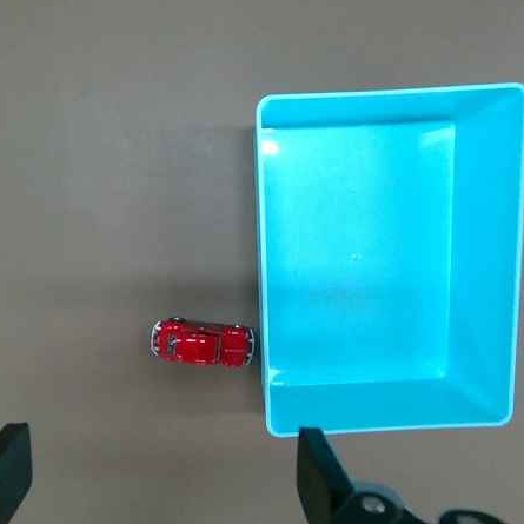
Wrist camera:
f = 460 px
### How much left-right adjustment before the fingers are lined up with the blue box at (x=390, y=191) (metres)? No need to be exact.
Right: 0.23 m

### Along the line the hand is pointing, how far ahead of the fingertips does the toy at (x=180, y=340) lie (metres)? No need to be exact.
0.32 m

### fingertips to the blue box at (x=390, y=191), forward component along the tool axis only (metres)? No need to be exact.
0.35 m

### According to the camera on the gripper, do we move up or down to point at the blue box at (x=390, y=191)?
Up

### Is the pointing axis of your fingers within 0.027 m of the toy at (x=180, y=340)? Yes or no?
No

